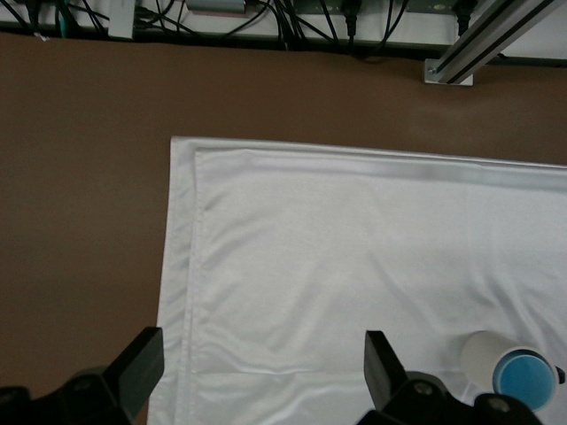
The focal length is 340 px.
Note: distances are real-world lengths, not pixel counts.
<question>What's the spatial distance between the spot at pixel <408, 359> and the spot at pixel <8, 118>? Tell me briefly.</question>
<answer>About 74.8 centimetres.</answer>
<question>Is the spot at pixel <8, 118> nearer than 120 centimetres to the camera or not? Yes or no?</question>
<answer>yes</answer>
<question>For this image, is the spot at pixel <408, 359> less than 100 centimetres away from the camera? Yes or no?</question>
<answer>yes</answer>
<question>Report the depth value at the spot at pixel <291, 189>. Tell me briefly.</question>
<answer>It's about 54.9 centimetres away.</answer>
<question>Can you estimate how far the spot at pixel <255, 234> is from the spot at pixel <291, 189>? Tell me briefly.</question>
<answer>roughly 9.0 centimetres</answer>
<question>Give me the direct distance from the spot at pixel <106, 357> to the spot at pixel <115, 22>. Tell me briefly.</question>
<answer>My estimate is 54.1 centimetres.</answer>
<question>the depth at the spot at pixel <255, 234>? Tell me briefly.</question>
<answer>Close to 54.5 centimetres.</answer>
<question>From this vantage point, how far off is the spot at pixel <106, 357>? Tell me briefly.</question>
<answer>53.4 centimetres or so.</answer>
